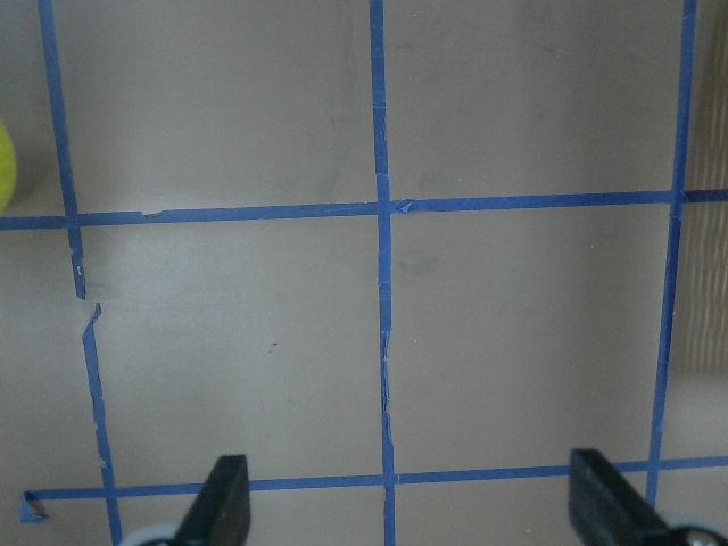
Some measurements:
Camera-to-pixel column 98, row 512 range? Somewhere near 46.9 centimetres.
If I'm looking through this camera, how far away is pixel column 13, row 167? I'd estimate 38.7 centimetres.
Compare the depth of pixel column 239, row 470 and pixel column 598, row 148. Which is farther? Pixel column 598, row 148 lies farther out.
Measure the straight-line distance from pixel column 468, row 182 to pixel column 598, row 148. The distance is about 10.6 centimetres.
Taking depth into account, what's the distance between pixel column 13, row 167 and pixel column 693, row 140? Roughly 52.1 centimetres in a straight line.
